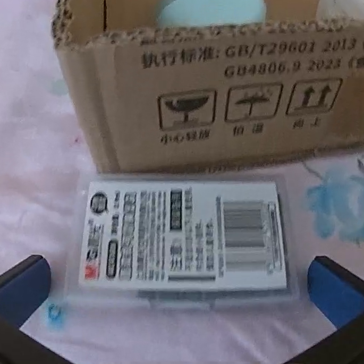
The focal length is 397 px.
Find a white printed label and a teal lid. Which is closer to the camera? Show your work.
White printed label: pixel (185, 235), depth ~ 14.5 cm
Teal lid: pixel (211, 3), depth ~ 17.9 cm
Compare the depths: 14.5 < 17.9
Closer to the camera: white printed label
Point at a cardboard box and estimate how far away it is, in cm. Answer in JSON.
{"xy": [290, 107], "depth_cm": 14.1}
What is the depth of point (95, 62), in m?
0.111
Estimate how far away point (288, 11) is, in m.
0.212
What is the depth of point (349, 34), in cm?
11.3
